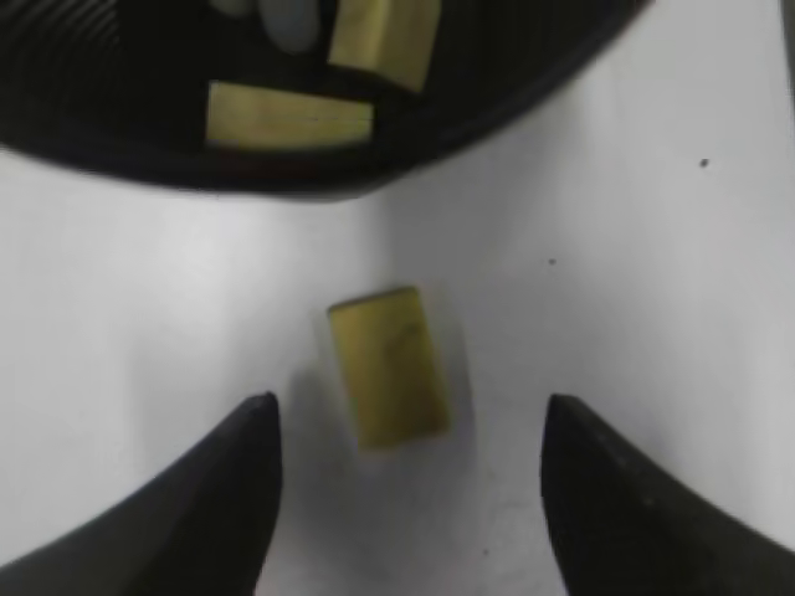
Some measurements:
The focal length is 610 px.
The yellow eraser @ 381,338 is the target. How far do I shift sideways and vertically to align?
left: 0.6 centimeters and up: 0.9 centimeters
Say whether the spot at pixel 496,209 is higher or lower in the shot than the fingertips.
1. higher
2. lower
1
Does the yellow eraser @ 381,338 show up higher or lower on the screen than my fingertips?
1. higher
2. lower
1
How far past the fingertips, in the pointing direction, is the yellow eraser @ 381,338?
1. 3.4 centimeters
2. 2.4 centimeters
2
